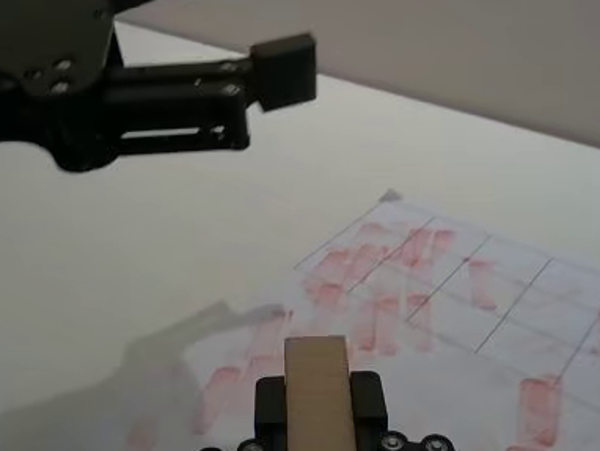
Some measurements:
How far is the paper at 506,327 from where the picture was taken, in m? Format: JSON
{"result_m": 0.317}
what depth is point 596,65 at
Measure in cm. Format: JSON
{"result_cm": 45.1}
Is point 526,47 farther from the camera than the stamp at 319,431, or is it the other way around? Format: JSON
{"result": "point 526,47"}
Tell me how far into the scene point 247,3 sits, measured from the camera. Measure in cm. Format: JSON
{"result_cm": 65.5}
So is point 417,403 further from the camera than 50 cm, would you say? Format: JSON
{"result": false}
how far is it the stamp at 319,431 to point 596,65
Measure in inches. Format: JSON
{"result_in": 15.8}
